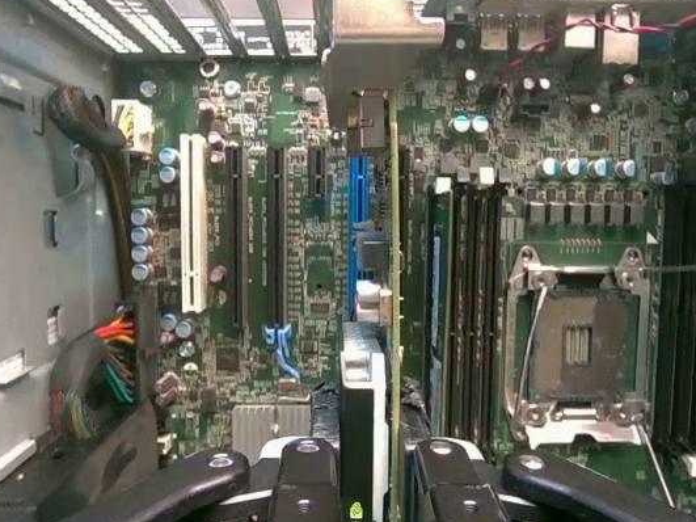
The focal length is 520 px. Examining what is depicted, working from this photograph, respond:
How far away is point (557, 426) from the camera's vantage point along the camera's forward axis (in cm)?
26.8

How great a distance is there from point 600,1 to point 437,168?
102 millimetres

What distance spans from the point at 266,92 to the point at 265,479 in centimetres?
20.3

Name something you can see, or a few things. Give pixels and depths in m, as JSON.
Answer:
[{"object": "gpu", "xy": [362, 400], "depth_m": 0.123}, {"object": "motherboard", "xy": [277, 270], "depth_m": 0.263}]

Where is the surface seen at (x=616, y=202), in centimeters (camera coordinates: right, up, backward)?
(13.9, 3.0, -26.6)

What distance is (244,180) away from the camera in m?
0.257

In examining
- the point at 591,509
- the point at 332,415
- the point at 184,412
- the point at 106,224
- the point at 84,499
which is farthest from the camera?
the point at 184,412

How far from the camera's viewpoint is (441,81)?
25.9 centimetres

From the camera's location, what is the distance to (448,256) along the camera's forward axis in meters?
0.236

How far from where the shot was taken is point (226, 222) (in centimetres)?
26.1

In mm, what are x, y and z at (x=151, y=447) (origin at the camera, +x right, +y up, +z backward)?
(-91, -86, -238)

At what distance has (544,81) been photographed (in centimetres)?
24.8

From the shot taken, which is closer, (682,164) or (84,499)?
(84,499)

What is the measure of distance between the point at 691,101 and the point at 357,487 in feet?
0.863

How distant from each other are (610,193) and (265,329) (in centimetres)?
18.9

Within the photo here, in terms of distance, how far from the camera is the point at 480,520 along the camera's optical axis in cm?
8.1

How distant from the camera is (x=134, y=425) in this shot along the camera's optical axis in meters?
0.222

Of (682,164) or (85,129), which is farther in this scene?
(682,164)
